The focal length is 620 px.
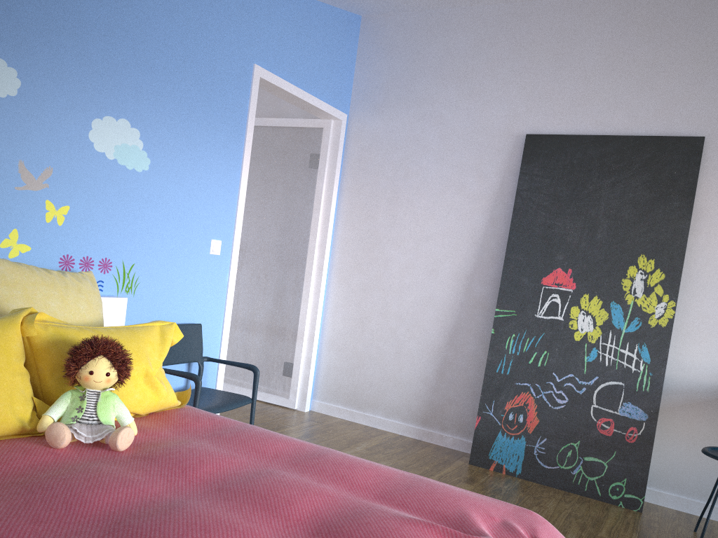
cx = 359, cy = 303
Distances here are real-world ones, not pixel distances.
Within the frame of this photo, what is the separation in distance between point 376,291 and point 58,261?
2176 mm

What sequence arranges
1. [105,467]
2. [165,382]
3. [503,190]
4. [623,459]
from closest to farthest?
[105,467], [165,382], [623,459], [503,190]

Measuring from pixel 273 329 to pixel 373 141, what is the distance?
60.0 inches

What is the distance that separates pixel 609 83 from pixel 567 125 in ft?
1.03

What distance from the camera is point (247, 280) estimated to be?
4.64 m

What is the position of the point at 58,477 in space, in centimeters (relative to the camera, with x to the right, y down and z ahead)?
(-75, 43, 154)

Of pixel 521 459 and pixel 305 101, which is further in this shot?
pixel 305 101

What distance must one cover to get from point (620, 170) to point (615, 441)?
150cm

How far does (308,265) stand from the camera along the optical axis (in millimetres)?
4404

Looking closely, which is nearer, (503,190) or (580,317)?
(580,317)

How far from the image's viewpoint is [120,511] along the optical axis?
1422 mm

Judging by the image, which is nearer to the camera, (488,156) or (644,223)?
(644,223)

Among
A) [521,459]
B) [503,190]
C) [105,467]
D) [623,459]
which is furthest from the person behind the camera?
[503,190]

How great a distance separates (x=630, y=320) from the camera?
11.1ft

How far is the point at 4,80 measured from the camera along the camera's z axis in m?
2.30

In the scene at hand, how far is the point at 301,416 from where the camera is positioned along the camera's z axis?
431 cm

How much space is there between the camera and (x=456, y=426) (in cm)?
399

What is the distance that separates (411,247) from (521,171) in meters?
0.86

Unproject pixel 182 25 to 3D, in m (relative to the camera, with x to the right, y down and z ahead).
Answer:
(-0.85, -1.34, 2.98)

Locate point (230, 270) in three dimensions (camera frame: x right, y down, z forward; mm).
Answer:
(-730, -184, 3524)

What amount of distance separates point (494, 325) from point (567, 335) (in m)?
0.42

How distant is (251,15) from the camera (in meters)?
3.39

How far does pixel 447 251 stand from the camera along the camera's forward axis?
403 centimetres
